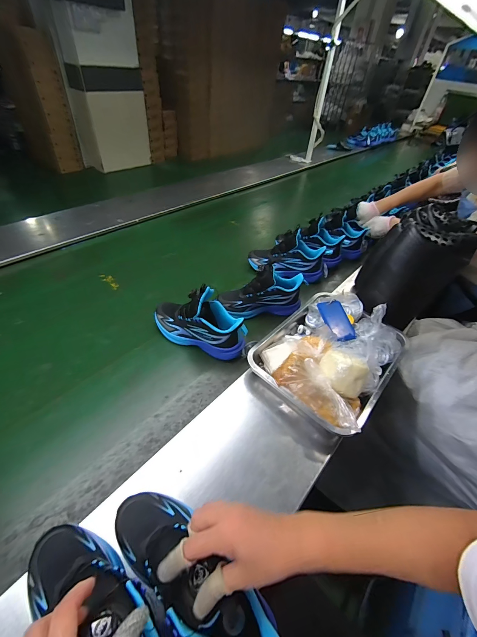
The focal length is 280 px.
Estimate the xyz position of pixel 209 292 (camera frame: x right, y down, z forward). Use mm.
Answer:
(-67, -60, 650)

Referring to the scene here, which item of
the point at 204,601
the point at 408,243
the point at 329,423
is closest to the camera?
the point at 204,601

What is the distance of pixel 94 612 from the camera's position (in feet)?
0.97

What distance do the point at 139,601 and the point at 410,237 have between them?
31.71 inches

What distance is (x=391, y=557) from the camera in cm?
27.0

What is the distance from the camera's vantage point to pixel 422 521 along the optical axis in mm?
284

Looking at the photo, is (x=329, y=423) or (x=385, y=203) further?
(x=385, y=203)

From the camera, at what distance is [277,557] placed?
0.900ft

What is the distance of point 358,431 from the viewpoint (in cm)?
48.4

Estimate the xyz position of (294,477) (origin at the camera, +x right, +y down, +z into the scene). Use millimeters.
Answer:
(98, 281, 497)

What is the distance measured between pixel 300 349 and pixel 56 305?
66.8 cm

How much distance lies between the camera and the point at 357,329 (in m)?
0.68

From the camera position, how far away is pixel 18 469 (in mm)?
482

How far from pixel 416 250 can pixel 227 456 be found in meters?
0.63

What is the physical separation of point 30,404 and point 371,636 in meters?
1.08

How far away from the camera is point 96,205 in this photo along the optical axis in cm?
117.3

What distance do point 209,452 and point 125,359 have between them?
1.012 feet

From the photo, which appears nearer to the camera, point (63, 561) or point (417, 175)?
point (63, 561)

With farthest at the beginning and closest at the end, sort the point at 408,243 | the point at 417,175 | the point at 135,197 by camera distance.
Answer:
the point at 417,175 → the point at 135,197 → the point at 408,243

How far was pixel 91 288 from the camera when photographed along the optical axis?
83.2 cm

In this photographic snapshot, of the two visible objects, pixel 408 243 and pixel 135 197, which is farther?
pixel 135 197

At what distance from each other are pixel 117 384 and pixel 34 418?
0.507 ft

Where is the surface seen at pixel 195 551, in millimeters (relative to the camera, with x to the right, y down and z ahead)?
(-44, 238, 290)
